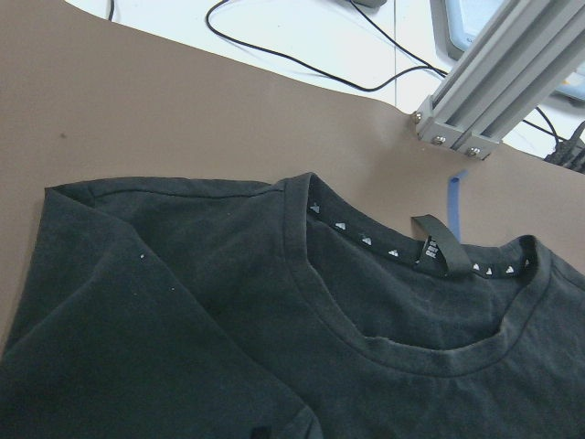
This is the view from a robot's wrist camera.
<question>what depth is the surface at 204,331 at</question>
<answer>0.228 meters</answer>
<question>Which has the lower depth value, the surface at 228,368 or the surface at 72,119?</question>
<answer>The surface at 228,368</answer>
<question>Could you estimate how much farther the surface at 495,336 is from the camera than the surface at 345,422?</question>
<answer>0.045 meters</answer>
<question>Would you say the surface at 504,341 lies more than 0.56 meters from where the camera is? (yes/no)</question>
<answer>No</answer>
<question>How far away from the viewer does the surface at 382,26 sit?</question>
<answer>0.625 meters</answer>
